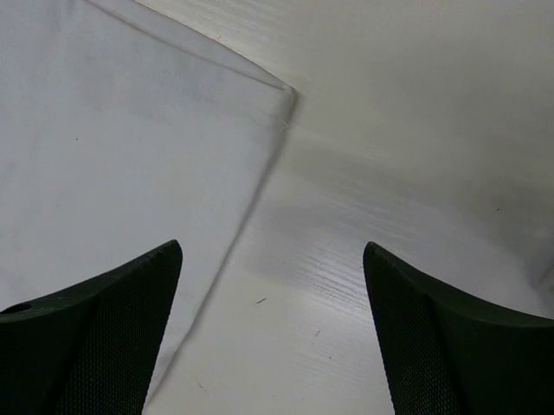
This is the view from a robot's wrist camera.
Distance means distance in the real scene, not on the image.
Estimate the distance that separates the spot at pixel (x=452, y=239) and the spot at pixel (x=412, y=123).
The real-world distance between the spot at pixel (x=452, y=239) and the spot at pixel (x=412, y=123) is approximately 7.7 centimeters.
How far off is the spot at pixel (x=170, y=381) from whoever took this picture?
In camera coordinates, the spot at pixel (x=170, y=381) has a depth of 26.9 centimeters.
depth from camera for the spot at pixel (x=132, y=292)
Relative to the camera, the spot at pixel (x=132, y=292) sits at a depth of 10.3 centimeters.
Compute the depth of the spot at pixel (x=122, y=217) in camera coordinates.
The spot at pixel (x=122, y=217) lies at roughly 22.4 centimeters from the camera.
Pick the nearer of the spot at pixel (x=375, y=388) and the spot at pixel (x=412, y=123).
Of the spot at pixel (x=375, y=388) and the spot at pixel (x=412, y=123), the shallower in depth is the spot at pixel (x=412, y=123).
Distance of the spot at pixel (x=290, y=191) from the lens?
Measured from the camera, the spot at pixel (x=290, y=191) is 20.8 centimeters away.
